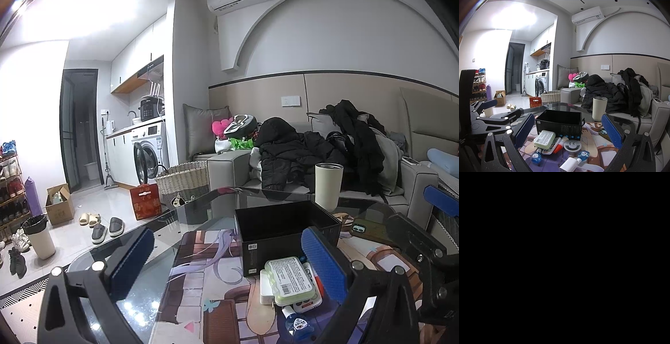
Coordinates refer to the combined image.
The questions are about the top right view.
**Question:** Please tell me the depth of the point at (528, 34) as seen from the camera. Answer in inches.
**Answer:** Its depth is about 90.0 inches.

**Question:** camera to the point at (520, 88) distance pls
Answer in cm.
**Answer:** 287.5 centimetres, roughly.

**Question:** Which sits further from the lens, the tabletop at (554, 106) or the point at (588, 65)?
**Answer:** It would be the point at (588, 65).

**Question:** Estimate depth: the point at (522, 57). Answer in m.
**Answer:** Roughly 2.732 metres from the viewpoint.

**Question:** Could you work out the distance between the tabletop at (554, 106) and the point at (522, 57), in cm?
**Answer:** The distance is about 308.1 centimetres.

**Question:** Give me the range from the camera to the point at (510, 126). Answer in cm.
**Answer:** Around 8.2 centimetres.

